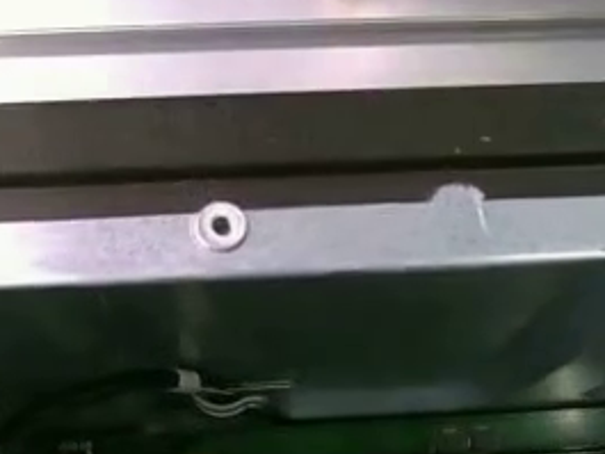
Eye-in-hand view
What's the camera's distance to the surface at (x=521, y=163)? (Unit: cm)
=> 9.1 centimetres
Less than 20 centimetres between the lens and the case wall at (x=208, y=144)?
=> Yes
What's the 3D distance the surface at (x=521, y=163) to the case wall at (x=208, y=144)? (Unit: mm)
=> 31 millimetres
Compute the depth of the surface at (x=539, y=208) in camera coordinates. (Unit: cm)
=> 8.9 centimetres
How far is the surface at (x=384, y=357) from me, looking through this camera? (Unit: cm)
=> 17.5 centimetres
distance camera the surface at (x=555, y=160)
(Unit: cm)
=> 9.1 centimetres
